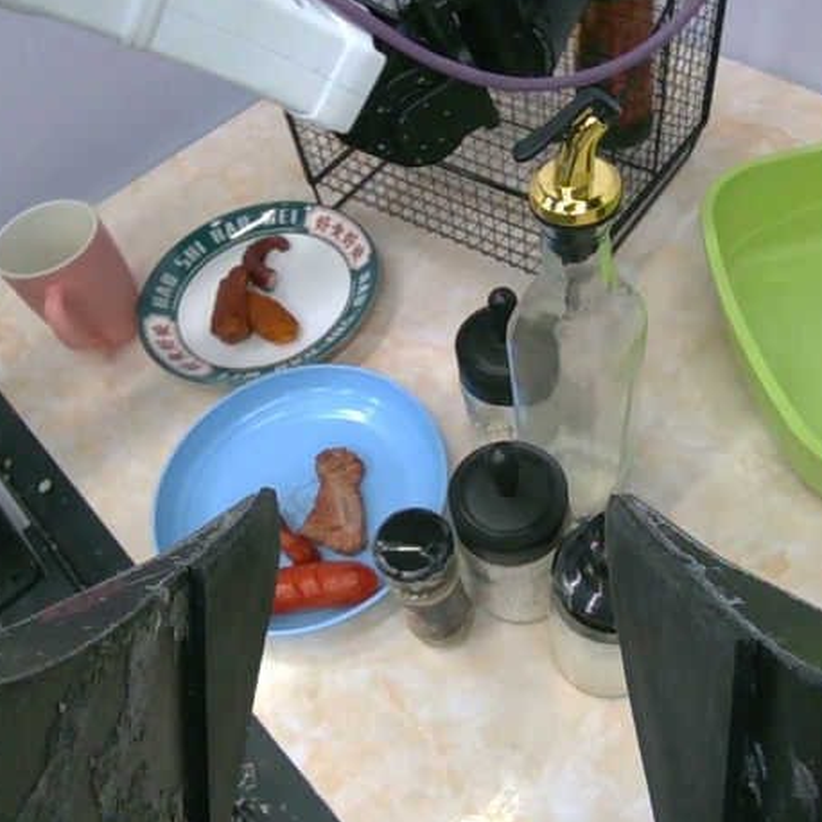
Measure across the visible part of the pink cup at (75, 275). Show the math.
Actual size: about 7.6 cm
Edges: (36, 313), (112, 241)
Apparent size = sqrt((112 - 36)^2 + (313 - 241)^2) = 105 px
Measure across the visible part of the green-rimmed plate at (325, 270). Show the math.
Actual size: about 19.7 cm
Edges: (138, 325), (375, 258)
Apparent size = sqrt((375 - 138)^2 + (325 - 258)^2) = 246 px
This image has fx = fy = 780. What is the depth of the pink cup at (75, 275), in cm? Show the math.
Distance from the camera = focal length * actual size / apparent size = 780 * 7.6 / 105 = 56.5 cm
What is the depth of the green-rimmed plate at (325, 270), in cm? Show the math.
Distance from the camera = focal length * actual size / apparent size = 780 * 19.7 / 246 = 62.5 cm
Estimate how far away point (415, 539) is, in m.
0.39
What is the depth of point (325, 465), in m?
0.53
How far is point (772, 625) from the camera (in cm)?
8.5
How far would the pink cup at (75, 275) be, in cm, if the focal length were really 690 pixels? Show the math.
Distance from the camera = focal length * actual size / apparent size = 690 * 7.6 / 105 = 49.9 cm
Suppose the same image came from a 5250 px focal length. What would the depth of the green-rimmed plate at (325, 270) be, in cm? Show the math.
Distance from the camera = focal length * actual size / apparent size = 5250 * 19.7 / 246 = 420.4 cm
